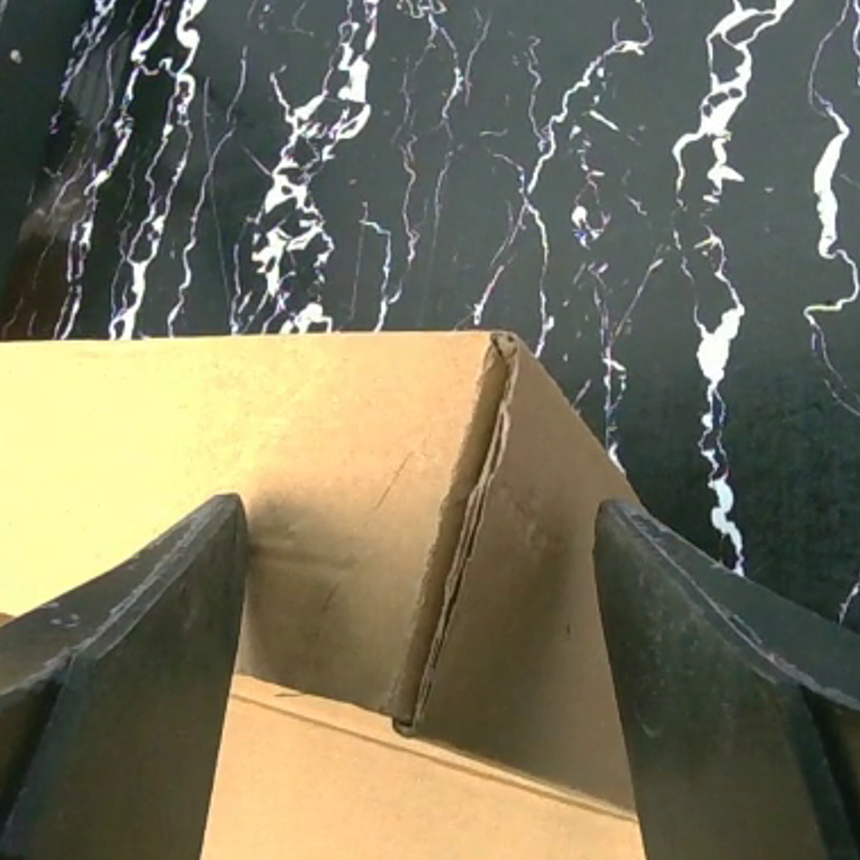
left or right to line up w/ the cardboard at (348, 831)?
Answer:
Left.
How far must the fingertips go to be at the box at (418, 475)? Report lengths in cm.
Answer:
~1.8 centimetres.
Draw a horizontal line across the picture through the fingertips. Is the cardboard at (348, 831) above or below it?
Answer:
Below.
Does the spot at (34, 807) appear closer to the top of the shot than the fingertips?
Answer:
No.
